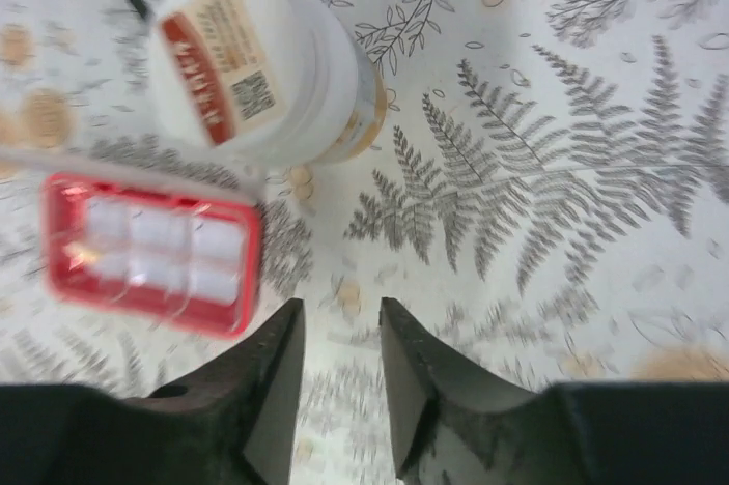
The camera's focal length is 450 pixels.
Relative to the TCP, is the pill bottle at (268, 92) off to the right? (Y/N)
N
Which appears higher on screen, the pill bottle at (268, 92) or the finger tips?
the pill bottle at (268, 92)
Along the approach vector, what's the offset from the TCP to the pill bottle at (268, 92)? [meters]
0.008 meters
